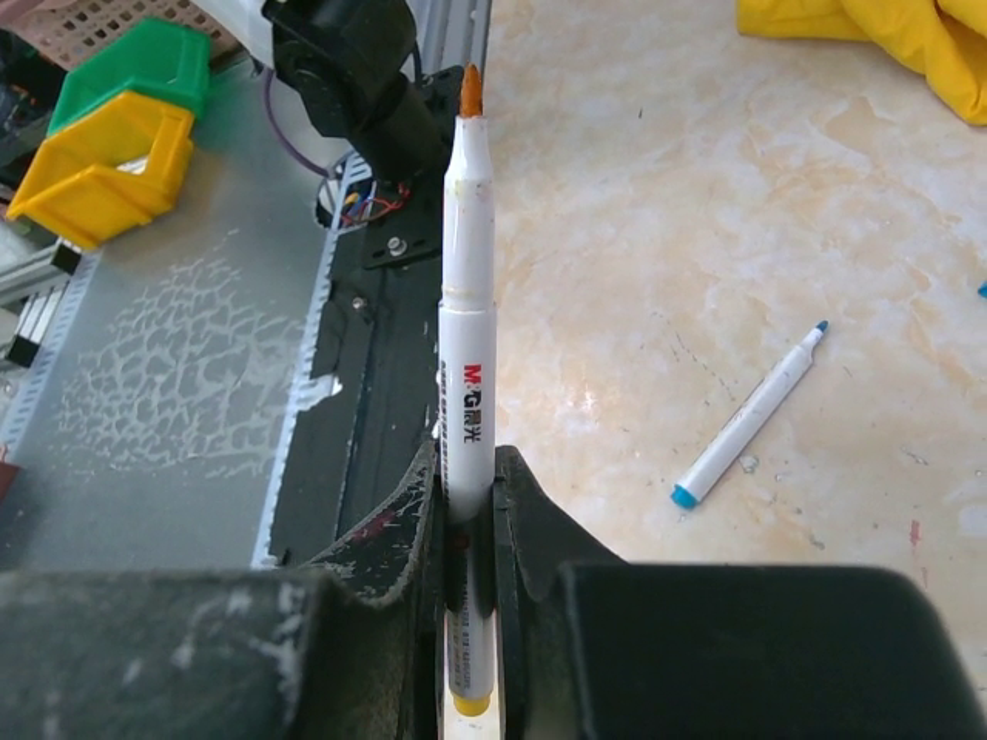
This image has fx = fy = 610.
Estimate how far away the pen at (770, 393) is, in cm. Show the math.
Actual size ≈ 11.0 cm
Edge pixels: (679, 503), (827, 326)
Size in pixels = √((827 - 679)² + (503 - 326)²) = 231 px
Distance = focal length · actual size / size in pixels = 610 · 11.0 / 231 = 29.0 cm
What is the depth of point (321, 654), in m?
0.033
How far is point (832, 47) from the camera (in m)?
0.358
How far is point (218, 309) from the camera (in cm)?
52.0
